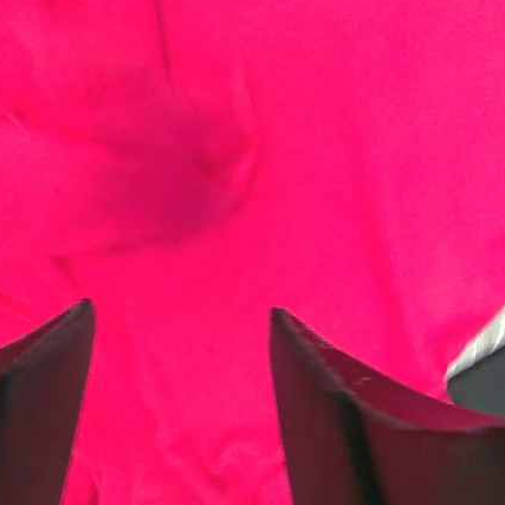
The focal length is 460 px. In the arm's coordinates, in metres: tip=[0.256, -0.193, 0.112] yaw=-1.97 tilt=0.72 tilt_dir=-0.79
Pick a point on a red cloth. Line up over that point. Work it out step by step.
Red cloth: pixel (196, 151)
Spot straight below the gripper: (131, 256)
Error right in the image ≈ 0.033 m
Error up in the image ≈ 0.051 m
Image right, in the arm's axes = (cos(yaw), sin(yaw)) = (cos(-1.97), sin(-1.97)) = (-0.389, -0.921)
Image up, in the arm's axes = (-sin(yaw), cos(yaw)) = (0.921, -0.389)
Move = error right × image right + error up × image up = 0.033 × (-0.389, -0.921) + 0.051 × (0.921, -0.389) = (0.034, -0.050) m
Goal = tip + move = (0.256, -0.193) + (0.034, -0.050) = (0.290, -0.243) m
Length of the move = √(0.034² + (-0.050)²) = 0.060 m
Lined up already (within 0.02 m)? 0.060 ≥ 0.02, so no
